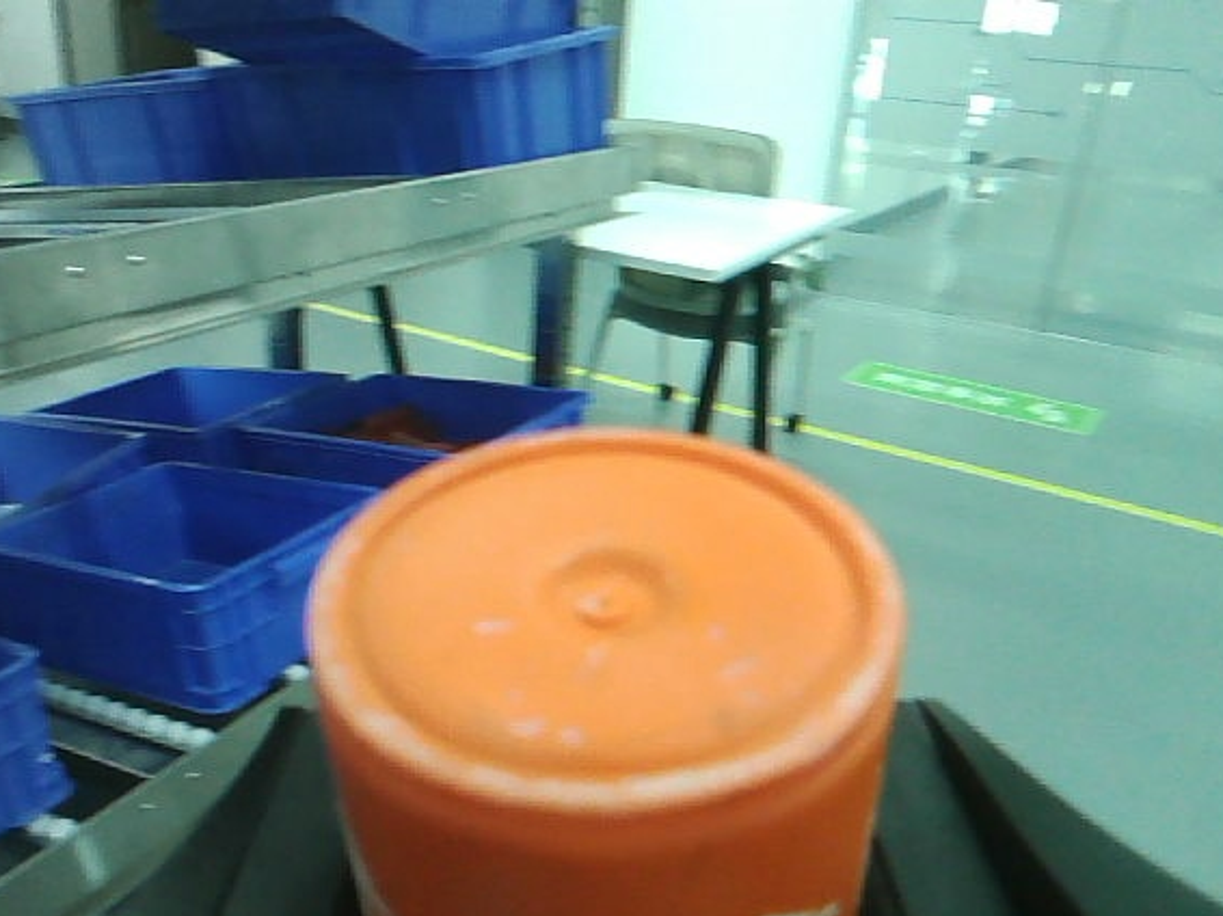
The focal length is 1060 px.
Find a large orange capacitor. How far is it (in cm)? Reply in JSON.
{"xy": [608, 735], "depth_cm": 7.3}
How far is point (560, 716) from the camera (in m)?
0.072
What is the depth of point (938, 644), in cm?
291.9
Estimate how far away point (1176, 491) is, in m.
3.963
